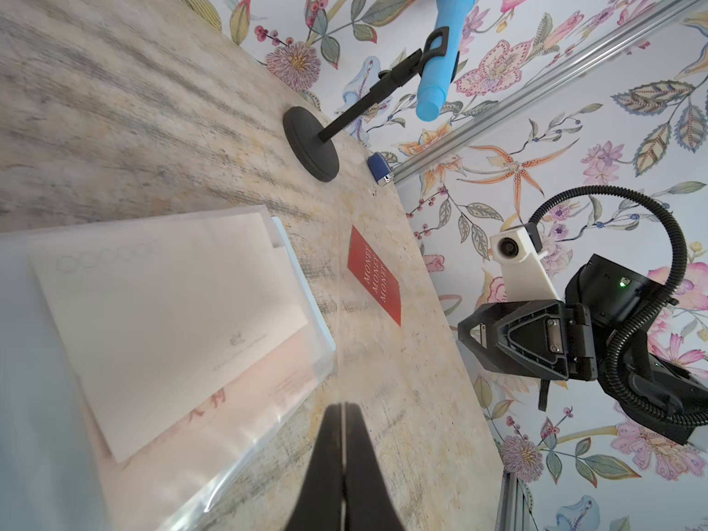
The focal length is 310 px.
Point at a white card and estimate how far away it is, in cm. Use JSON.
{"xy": [173, 303], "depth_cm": 16.6}
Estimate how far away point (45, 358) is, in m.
0.12
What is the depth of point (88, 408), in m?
0.12
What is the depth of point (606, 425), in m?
0.62
